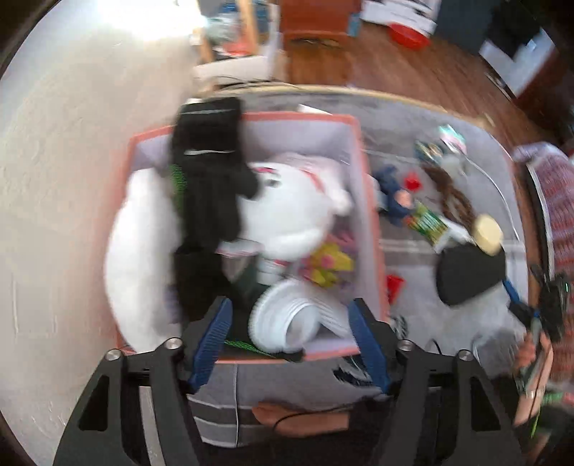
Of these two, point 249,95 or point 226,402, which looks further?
point 249,95

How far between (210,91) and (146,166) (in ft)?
0.923

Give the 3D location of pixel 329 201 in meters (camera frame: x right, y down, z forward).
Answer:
(0.050, -0.048, 0.252)

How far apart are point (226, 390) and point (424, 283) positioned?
0.387 meters

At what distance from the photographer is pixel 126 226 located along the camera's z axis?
162 mm

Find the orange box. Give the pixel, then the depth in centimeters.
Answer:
(370, 215), 24.9 centimeters

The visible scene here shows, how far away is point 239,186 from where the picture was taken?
0.223 metres

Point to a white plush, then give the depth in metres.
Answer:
[287, 201], 0.223 metres

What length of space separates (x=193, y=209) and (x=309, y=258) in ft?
0.481

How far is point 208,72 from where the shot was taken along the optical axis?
16.37 inches

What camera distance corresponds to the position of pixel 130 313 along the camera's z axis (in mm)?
146

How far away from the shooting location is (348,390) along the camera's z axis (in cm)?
30.4

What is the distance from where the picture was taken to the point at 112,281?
0.519ft

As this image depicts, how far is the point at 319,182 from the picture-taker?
255mm

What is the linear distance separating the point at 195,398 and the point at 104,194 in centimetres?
35.3

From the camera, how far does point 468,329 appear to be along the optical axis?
30.8cm

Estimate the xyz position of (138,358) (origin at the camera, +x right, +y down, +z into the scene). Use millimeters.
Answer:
(-61, 48, 67)

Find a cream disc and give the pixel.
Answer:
(488, 233)

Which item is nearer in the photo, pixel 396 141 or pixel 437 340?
pixel 437 340
